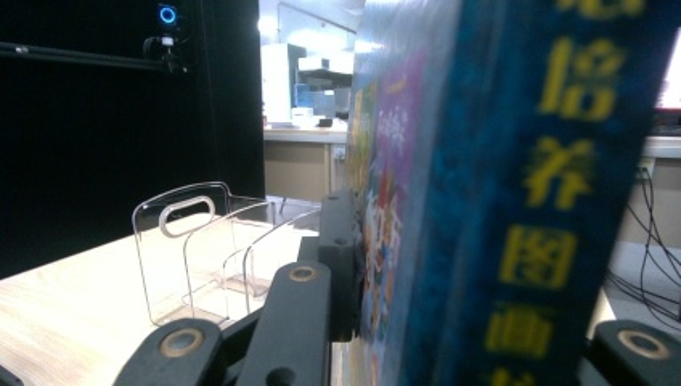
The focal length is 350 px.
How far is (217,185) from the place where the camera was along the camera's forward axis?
0.47m

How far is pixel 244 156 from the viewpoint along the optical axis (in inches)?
71.03

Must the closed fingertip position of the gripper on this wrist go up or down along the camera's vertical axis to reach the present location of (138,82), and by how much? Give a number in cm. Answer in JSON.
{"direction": "up", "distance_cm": 47.5}

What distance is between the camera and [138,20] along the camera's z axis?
144.6cm

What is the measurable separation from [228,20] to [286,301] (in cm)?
183.4

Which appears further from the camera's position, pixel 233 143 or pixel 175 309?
pixel 233 143

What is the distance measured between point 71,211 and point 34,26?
25.39 inches

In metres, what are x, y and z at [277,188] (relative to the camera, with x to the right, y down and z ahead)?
(-0.380, -0.024, 2.118)

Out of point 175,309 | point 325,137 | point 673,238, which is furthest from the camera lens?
point 325,137

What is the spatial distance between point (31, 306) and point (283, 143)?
1.62 meters

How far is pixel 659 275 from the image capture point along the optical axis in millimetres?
1519

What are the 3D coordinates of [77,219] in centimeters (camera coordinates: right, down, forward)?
(-101.2, 10.3, 133.9)

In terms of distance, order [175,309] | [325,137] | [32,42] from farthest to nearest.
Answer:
1. [325,137]
2. [32,42]
3. [175,309]

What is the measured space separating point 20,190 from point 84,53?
52.9cm

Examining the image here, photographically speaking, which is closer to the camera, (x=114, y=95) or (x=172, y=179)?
(x=114, y=95)

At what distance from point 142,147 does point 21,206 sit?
1.564 ft

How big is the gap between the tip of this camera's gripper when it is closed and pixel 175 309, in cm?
39.3

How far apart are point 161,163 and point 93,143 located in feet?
0.97

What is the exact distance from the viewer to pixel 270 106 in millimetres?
3387

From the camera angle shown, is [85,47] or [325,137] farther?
[325,137]

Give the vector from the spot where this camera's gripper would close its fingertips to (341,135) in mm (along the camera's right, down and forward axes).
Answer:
(-2, -303, 1709)

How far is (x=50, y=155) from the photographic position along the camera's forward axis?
1232mm

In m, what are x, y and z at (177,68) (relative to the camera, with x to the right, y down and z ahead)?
(-0.732, -0.562, 1.567)

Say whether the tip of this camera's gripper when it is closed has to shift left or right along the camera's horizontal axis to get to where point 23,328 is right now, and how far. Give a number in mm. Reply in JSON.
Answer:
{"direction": "left", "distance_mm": 383}

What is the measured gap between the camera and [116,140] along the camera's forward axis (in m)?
1.43

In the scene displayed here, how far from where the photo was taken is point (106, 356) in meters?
0.36

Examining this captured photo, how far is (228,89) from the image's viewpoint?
1692 millimetres
